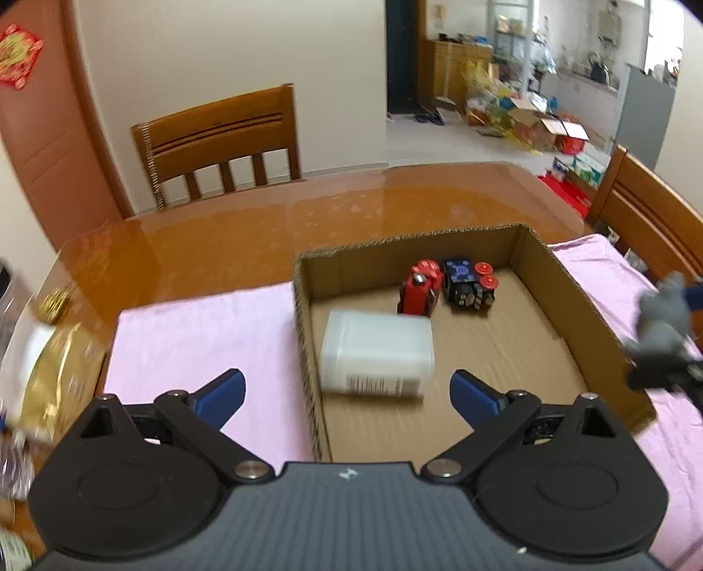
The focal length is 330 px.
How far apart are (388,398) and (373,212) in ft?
0.943

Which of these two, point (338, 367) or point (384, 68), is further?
point (384, 68)

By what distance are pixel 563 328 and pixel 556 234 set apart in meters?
0.214

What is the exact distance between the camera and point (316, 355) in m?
0.282

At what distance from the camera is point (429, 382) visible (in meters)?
0.230

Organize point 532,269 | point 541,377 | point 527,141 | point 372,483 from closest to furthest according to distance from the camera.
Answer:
point 372,483 < point 541,377 < point 532,269 < point 527,141

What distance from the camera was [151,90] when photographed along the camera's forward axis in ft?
4.427

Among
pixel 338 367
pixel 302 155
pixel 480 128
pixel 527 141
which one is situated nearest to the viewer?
pixel 338 367

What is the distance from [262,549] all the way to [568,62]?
17.608 ft

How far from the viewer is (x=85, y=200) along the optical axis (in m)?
1.328

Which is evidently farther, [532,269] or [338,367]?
[532,269]

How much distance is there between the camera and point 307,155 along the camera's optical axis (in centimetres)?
193.6

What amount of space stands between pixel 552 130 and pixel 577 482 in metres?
3.273

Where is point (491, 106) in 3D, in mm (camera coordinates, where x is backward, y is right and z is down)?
(-2749, 1490, -1960)

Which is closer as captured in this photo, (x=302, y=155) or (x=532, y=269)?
(x=532, y=269)

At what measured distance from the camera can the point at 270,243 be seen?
41.8 centimetres

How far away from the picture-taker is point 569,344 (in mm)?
264

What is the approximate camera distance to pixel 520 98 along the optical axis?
270.0 cm

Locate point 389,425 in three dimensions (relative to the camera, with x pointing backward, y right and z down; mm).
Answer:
(-234, 31, 99)

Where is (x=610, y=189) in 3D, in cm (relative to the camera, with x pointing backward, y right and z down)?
(-44.4, 49.5, -20.0)

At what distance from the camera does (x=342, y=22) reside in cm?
134.5

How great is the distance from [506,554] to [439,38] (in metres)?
4.163

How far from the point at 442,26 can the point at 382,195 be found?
12.411 feet
